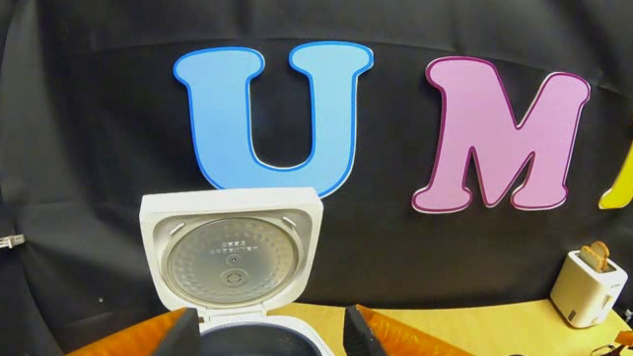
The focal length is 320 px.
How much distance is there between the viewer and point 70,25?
1.506 feet

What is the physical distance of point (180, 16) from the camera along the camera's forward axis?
0.456m

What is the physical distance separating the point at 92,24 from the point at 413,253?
0.871 m

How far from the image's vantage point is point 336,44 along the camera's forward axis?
45.7 cm

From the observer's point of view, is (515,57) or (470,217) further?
(470,217)

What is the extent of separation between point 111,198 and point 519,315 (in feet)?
3.594

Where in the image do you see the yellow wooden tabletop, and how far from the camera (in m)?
(492, 334), 0.592 m

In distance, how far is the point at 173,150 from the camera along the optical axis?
21.91 inches

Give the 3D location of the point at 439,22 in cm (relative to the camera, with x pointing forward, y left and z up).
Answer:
(42.9, -20.9, 28.2)

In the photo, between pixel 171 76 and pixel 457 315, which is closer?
pixel 171 76

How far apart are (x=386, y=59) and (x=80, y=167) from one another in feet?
2.321

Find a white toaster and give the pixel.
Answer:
(588, 287)

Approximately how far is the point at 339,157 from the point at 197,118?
0.262m

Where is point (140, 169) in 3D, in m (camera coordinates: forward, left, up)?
(0.582, 0.365, 0.019)

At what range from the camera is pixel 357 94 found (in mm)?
487

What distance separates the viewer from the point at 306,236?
1.495ft

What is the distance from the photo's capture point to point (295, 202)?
0.415 meters

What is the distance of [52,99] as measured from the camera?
51.9cm

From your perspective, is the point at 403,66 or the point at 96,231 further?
the point at 96,231
